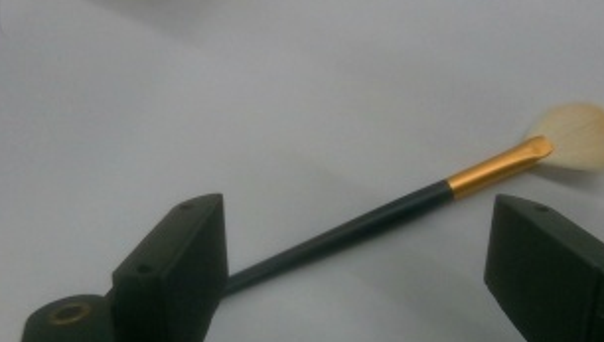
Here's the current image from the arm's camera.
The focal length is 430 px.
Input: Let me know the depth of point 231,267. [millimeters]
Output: 147 mm
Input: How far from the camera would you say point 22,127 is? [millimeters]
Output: 194 mm
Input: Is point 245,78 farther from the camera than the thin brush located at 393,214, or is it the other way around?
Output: point 245,78
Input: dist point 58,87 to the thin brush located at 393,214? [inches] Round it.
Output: 6 in
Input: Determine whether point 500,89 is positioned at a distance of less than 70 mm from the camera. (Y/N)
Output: N
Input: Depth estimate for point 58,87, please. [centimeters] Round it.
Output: 20 cm
